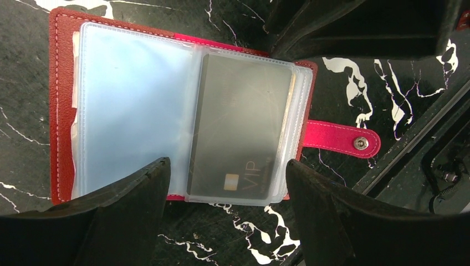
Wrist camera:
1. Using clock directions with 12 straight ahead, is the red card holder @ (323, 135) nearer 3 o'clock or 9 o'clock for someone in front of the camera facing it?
9 o'clock
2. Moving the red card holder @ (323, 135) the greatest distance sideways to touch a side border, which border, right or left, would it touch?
Left
